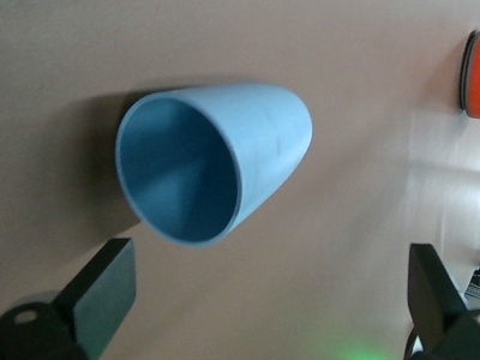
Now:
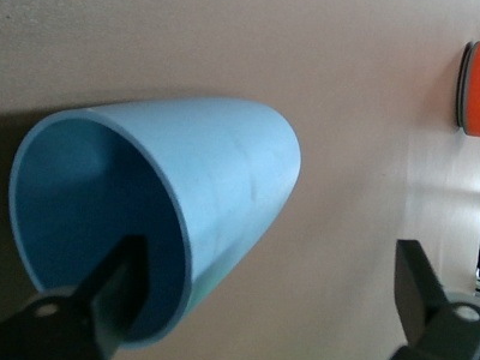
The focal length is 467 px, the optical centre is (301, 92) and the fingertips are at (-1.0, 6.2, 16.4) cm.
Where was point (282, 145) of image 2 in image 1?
[299, 119]
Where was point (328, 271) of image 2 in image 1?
[335, 229]
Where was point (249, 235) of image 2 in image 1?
[273, 181]
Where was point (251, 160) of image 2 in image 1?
[278, 128]
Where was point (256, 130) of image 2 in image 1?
[279, 108]
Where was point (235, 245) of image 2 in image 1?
[264, 186]
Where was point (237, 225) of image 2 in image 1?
[266, 172]
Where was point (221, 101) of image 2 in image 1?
[255, 86]
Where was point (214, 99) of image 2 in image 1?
[249, 84]
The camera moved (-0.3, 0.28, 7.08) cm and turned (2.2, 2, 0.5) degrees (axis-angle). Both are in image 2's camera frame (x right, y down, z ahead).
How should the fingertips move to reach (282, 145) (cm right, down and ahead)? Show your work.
Match in image 1: (299, 119)
Lens distortion: small
Without the rotation = (299, 119) rotated by (-2.2, -2, -0.5) degrees = (283, 137)
Disparity in y = 137 - 145 = -8 px, too small to triangulate
Depth ≈ 20.9 cm
Right of the camera = (x - centre x) × depth / focal length = (282 - 301) × 20.9 / 467 = -0.9 cm
Down from the camera = (y - centre y) × depth / focal length = (145 - 92) × 20.9 / 467 = 2.4 cm
From the fingertips = (right, down, depth) - fingertips = (-0.9, 2.4, 20.9) - (-1.0, 6.2, 16.4) = (0.1, -3.8, 4.5) cm
Is that point where the fingertips would close? no
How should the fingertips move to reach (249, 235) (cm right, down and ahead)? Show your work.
Match in image 1: (273, 181)
Lens distortion: small
Without the rotation = (273, 181) rotated by (-2.2, -2, -0.5) degrees = (257, 200)
Disparity in y = 200 - 235 = -35 px
Pixels from centre = 200 - 92 = 108 px
Depth = (focal length × move down - pixels from centre × move ahead) / disparity = (467 × 0.28 - 108 × 7.08) / (-35) = (130.76 - 764.64) / (-35) = -633.88 / (-35) = 18.1 cm
Right of the camera = (x - centre x) × depth / focal length = (249 - 301) × 18.1 / 467 = -2.0 cm
Down from the camera = (y - centre y) × depth / focal length = (235 - 92) × 18.1 / 467 = 5.5 cm
From the fingertips = (right, down, depth) - fingertips = (-2.0, 5.5, 18.1) - (-1.0, 6.2, 16.4) = (-1.0, -0.7, 1.7) cm
Is that point where the fingertips would close? no
